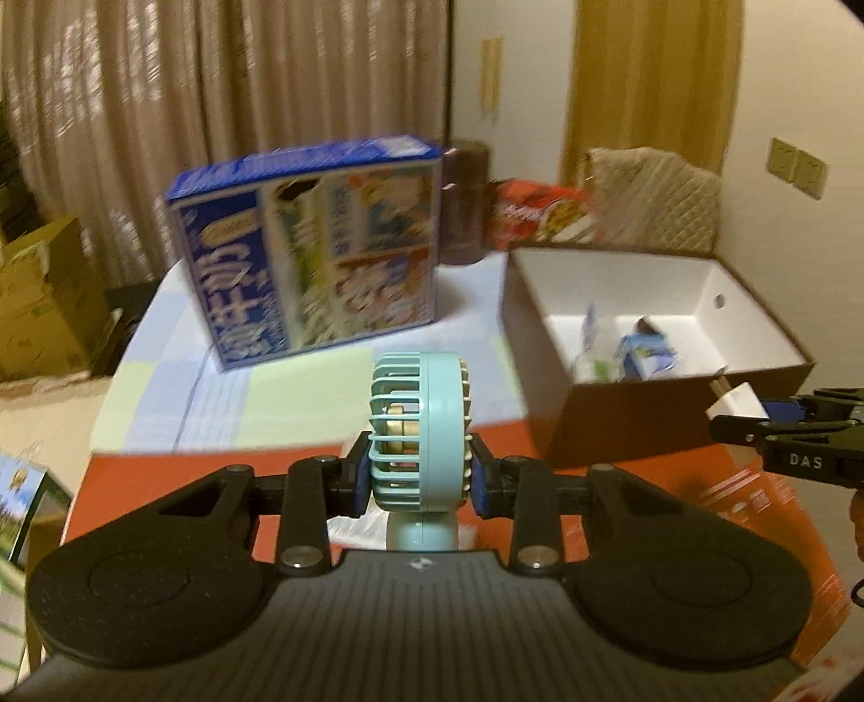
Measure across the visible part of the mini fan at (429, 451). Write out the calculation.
True size ≈ 3.1 cm
Edge pixels: (369, 451), (470, 451)
Apparent size = 470 - 369 = 101 px
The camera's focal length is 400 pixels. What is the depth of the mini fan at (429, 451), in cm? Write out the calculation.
Depth = focal length · true size / apparent size = 400 · 3.1 / 101 = 12.3 cm
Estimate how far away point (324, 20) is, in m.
1.01
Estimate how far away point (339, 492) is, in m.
0.10
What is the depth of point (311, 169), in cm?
34.6
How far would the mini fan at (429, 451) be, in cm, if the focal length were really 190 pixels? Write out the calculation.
Depth = focal length · true size / apparent size = 190 · 3.1 / 101 = 5.8 cm
